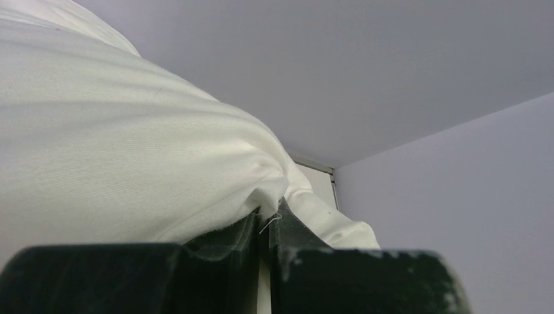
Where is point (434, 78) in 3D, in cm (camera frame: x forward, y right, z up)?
(59.9, 33.9, 17.5)

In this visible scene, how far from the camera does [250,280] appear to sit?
8.7cm

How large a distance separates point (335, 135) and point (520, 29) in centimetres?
42.9

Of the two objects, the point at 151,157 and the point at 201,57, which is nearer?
the point at 151,157

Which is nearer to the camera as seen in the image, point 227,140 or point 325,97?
point 227,140

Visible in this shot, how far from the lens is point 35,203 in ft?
0.459

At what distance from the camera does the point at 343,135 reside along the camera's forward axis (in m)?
0.804

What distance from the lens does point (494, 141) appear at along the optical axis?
0.775 metres

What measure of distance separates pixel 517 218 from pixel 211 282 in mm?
919

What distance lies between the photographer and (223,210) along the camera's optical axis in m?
0.104

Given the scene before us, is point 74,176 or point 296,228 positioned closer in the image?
point 296,228

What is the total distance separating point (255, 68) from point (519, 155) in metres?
0.733

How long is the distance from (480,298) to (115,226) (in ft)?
2.962

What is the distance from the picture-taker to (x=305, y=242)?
77 mm

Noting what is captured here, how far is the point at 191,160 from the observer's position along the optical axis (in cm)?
16.0

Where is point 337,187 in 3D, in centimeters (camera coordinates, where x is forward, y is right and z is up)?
(105.9, 23.2, -10.0)

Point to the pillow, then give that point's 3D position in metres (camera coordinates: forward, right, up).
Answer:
(130, 163), at (0.155, -0.080, -0.002)

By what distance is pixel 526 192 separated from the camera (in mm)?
709
